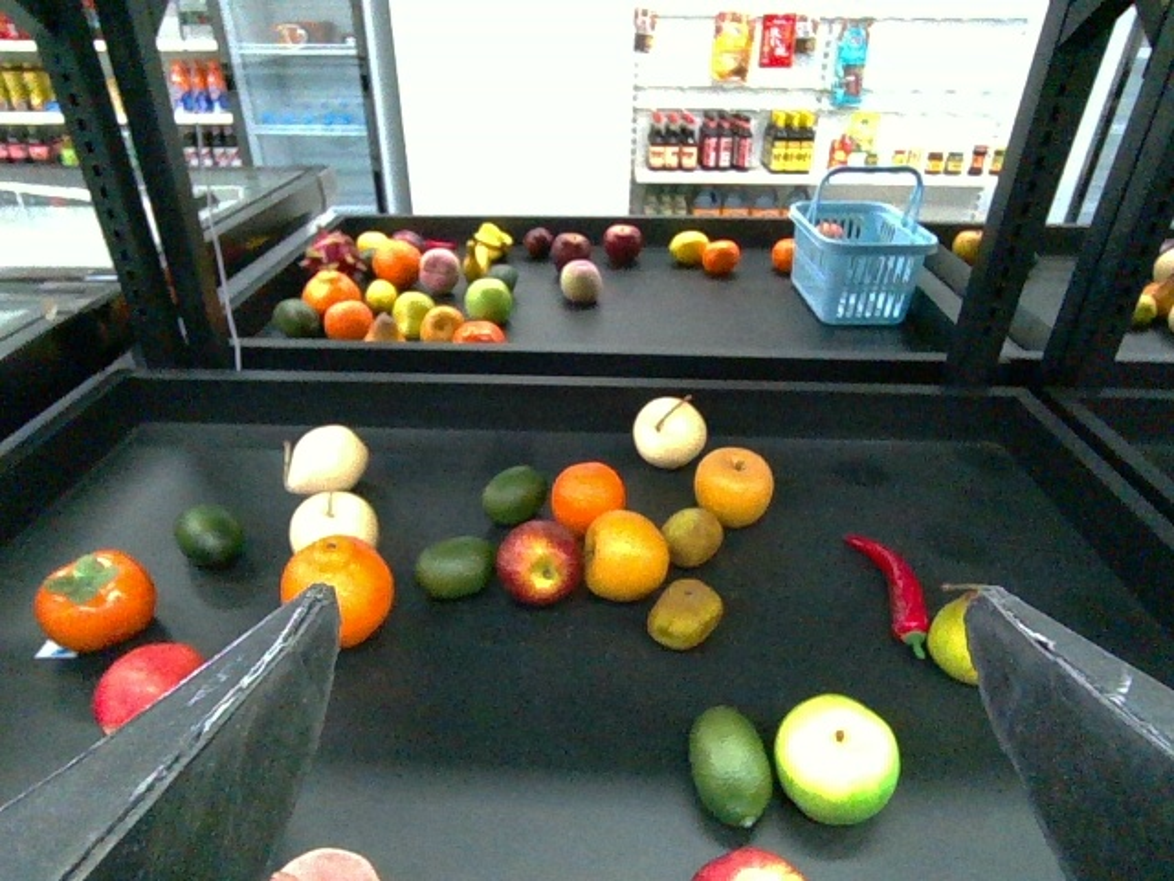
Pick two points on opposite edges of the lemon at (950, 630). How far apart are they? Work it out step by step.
Physical size ≈ 6.1 cm
Edges: (950, 603), (952, 676)
Size in pixels = √((952 − 950)² + (676 − 603)²) = 73 px
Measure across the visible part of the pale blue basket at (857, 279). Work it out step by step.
Physical size ≈ 25.7 cm
Edges: (797, 245), (936, 245)
Size in pixels = 936 − 797 = 139 px
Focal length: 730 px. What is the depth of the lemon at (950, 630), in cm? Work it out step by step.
Distance = focal length × physical size ÷ size in pixels = 730 × 6.1 ÷ 73 = 61.0 cm
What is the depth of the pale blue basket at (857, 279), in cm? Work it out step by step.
Distance = focal length × physical size ÷ size in pixels = 730 × 25.7 ÷ 139 = 135.0 cm
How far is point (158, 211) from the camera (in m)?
0.900
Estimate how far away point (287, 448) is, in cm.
89.7
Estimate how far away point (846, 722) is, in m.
0.503
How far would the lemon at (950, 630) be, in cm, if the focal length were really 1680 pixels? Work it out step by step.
Distance = focal length × physical size ÷ size in pixels = 1680 × 6.1 ÷ 73 = 140.4 cm
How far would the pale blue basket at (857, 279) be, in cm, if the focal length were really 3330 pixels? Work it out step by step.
Distance = focal length × physical size ÷ size in pixels = 3330 × 25.7 ÷ 139 = 615.7 cm
